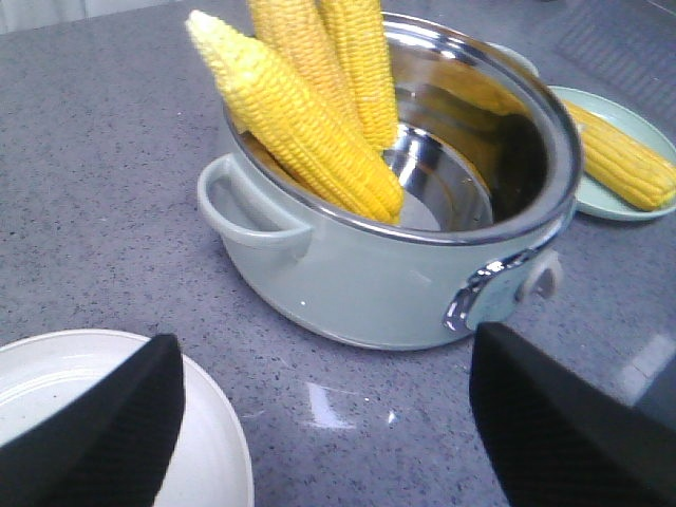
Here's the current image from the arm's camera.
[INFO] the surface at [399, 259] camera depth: 0.284 meters
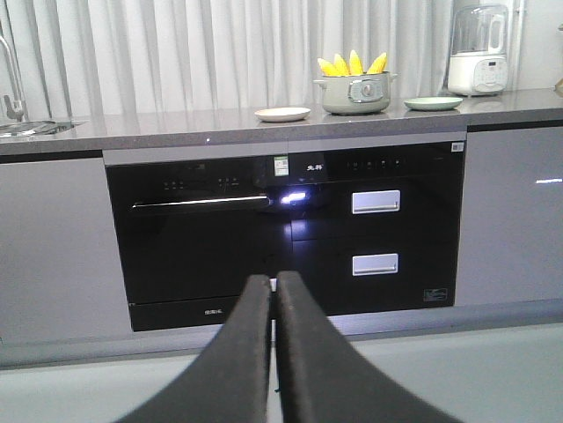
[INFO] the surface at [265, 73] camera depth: 1.953 meters
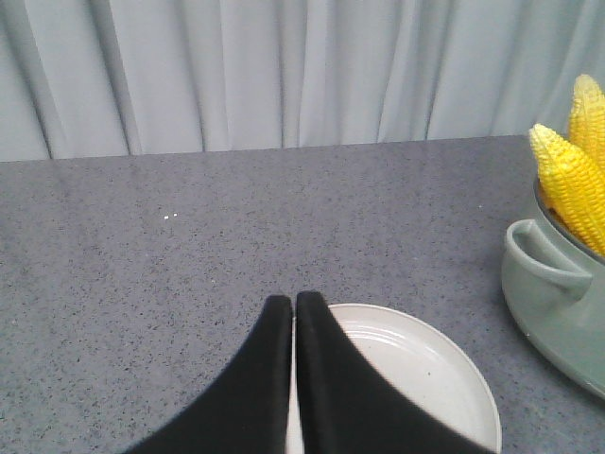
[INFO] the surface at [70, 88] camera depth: 0.688 meters
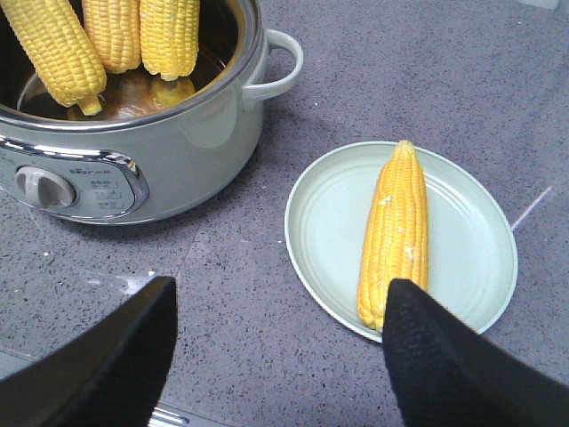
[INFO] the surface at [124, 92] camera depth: 0.421 meters
